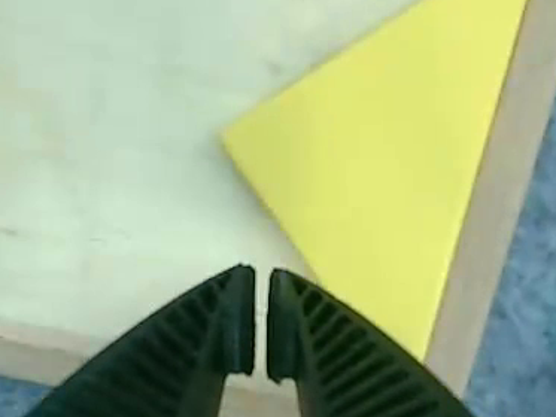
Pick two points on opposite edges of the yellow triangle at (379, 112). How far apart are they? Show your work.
Actual size ≈ 3.7 cm
Edge pixels: (286, 86), (485, 143)
Apparent size = √((485 − 286)² + (143 − 86)²) = 207 px
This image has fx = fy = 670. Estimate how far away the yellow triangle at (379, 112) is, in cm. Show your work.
Distance = focal length × actual size ÷ apparent size = 670 × 3.7 ÷ 207 = 12.0 cm
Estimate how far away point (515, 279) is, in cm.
13.6
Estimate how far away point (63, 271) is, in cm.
14.3
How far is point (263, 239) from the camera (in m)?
0.137
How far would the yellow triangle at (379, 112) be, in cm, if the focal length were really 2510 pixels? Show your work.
Distance = focal length × actual size ÷ apparent size = 2510 × 3.7 ÷ 207 = 44.9 cm
